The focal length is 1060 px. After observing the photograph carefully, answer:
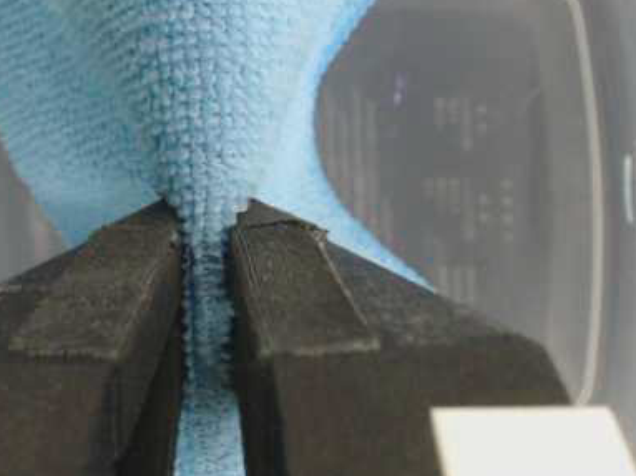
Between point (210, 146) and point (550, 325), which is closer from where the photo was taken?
point (210, 146)

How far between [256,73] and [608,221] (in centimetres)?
14.2

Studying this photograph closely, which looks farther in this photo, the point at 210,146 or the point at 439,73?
the point at 439,73

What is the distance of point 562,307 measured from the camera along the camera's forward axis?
0.268m

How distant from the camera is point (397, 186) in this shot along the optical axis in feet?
0.884

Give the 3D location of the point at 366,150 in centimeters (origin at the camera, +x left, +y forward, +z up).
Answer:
(-1.2, 27.0, 2.2)

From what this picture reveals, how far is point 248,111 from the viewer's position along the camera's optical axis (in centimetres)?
14.5

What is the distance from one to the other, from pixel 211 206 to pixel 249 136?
0.46 inches

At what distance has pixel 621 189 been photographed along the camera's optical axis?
0.852 ft

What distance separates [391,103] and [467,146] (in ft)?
0.072

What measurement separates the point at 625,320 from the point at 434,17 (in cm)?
8.8

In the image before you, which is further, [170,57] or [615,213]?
[615,213]

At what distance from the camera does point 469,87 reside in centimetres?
26.9

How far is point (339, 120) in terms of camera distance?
0.272 m

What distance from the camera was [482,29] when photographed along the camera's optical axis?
0.268 m

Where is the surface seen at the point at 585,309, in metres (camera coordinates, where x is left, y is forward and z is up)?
(-0.065, 0.267, -0.017)

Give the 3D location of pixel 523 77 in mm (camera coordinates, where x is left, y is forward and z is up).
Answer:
(-51, 268, 40)

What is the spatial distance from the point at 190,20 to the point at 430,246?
5.43 inches

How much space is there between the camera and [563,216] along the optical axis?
26.7cm

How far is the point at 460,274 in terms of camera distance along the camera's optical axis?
0.885 feet

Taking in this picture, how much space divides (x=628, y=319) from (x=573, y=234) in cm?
2.4
